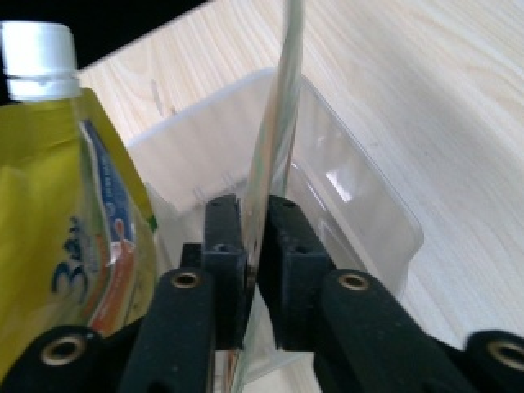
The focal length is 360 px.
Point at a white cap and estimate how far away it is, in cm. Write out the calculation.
Location: (36, 45)
Opposite edges: (34, 22), (44, 98)
Apparent span = √((44 - 34)² + (98 - 22)²) = 77 px
Physical span ≈ 2.1 cm
Distance from the camera = focal length · physical span / apparent span = 360 · 2.1 / 77 = 9.8 cm
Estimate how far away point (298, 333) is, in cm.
7.4
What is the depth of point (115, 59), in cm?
38.4
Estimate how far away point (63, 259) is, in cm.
11.6
